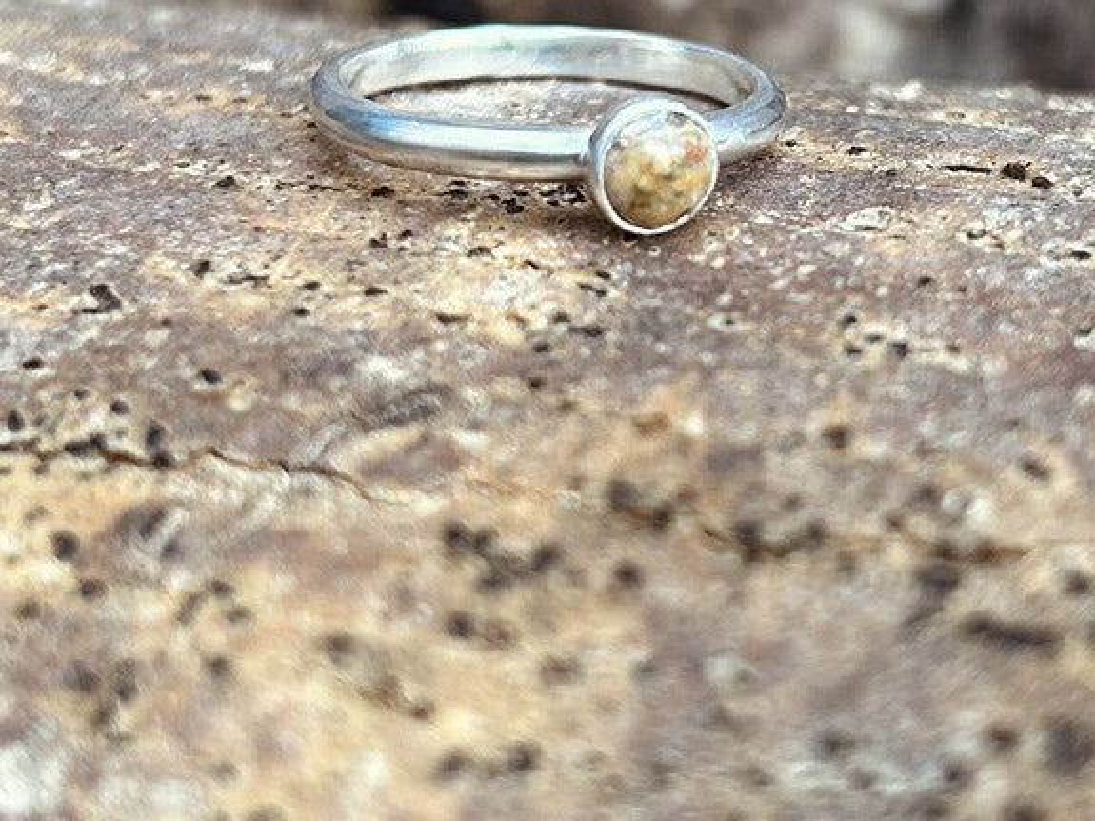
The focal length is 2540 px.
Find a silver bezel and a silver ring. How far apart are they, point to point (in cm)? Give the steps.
Silver bezel: at (612, 136), depth ≈ 10.3 cm
Silver ring: at (606, 153), depth ≈ 10.3 cm
Gap across the image ≈ 0.1 cm
Depth gap = 10.3 - 10.3 = 0.0 cm
Distance = √(gap across the image² + depth gap²) = √(0.1² + 0.0²) = 0.1 cm
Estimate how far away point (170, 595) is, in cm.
8.9
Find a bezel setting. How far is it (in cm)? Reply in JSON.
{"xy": [652, 164], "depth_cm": 10.3}
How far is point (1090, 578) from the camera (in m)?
0.088
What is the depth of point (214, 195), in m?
0.109
